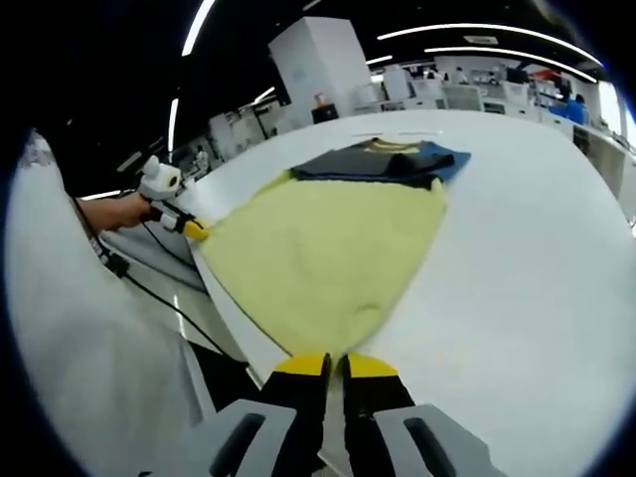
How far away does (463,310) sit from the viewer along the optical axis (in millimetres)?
106

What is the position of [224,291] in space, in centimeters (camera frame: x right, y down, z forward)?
(-11.1, 3.9, 20.2)

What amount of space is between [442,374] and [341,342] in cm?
6.2

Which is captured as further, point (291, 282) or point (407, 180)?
point (407, 180)

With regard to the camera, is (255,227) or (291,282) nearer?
(291,282)

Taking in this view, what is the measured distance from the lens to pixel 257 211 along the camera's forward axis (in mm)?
330

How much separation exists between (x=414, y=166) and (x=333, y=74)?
3003 mm

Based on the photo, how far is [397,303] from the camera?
0.418 ft

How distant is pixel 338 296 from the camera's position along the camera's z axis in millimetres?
148

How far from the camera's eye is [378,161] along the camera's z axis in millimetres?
322

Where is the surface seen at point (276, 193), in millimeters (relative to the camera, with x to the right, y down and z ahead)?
(-95, -112, 365)

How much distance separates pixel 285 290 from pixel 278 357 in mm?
60

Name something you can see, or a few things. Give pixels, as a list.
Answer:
- cable (159, 298)

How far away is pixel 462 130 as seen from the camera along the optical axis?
1.280 feet

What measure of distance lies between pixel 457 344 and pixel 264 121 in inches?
218.16

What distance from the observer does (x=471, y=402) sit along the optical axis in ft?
0.217

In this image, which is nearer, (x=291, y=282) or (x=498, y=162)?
(x=291, y=282)

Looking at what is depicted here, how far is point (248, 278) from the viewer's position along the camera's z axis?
0.657 ft
